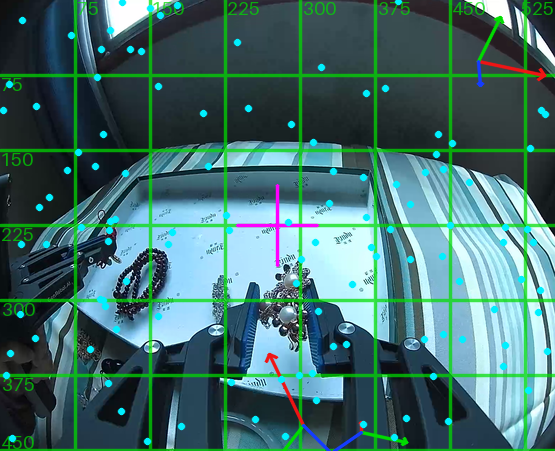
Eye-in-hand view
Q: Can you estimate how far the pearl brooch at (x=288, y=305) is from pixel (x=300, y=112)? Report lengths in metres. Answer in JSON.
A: {"value_m": 0.569}
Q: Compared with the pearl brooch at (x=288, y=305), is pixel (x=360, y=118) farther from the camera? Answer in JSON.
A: {"value": true}
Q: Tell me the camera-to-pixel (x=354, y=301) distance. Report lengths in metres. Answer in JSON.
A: {"value_m": 0.155}
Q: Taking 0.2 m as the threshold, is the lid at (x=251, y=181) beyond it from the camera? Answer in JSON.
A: {"value": true}
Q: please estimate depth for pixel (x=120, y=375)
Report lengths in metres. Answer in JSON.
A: {"value_m": 0.044}
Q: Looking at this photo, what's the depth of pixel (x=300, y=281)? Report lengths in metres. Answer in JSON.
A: {"value_m": 0.115}
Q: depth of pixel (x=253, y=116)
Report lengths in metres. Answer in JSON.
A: {"value_m": 0.582}
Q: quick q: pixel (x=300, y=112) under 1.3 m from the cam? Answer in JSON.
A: {"value": true}
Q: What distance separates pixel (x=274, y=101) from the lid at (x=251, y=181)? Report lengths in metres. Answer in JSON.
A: {"value_m": 0.408}
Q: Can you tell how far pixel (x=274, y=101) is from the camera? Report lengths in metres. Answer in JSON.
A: {"value_m": 0.535}
